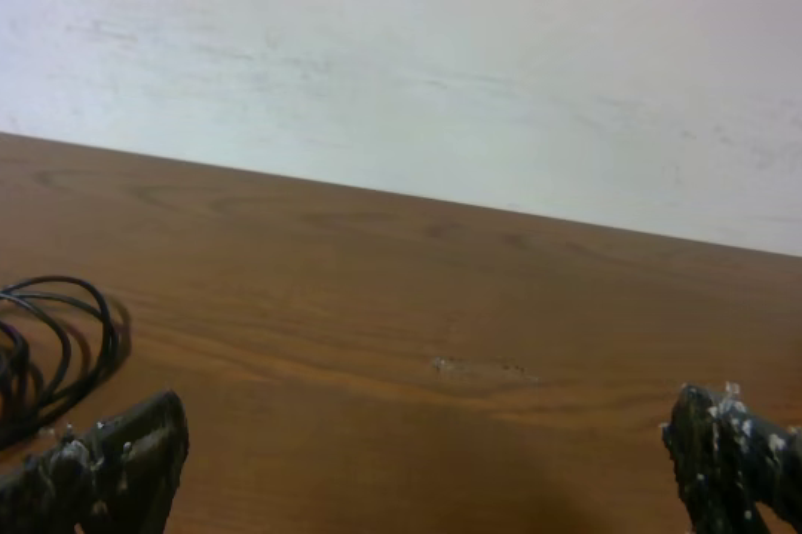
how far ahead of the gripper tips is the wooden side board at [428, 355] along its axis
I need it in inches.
9
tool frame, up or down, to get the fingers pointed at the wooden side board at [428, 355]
down
